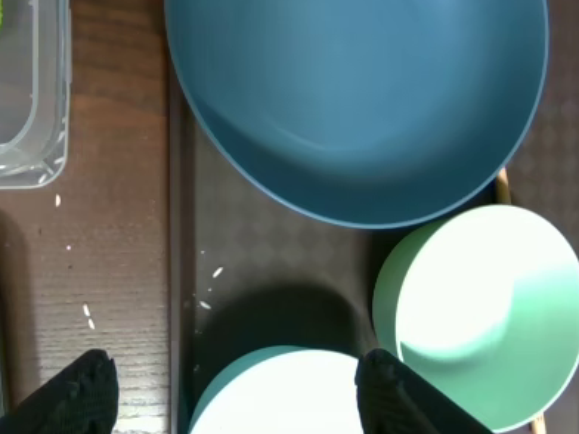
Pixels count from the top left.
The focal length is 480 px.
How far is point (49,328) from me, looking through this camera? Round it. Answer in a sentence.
From the lens, point (49,328) is about 23 centimetres away.
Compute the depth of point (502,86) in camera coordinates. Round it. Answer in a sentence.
The camera is separated from point (502,86) by 28 centimetres.
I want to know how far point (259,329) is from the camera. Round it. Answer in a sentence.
Looking through the camera, point (259,329) is about 27 centimetres away.
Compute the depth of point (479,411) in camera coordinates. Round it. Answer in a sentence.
The camera's distance to point (479,411) comes out to 28 centimetres.
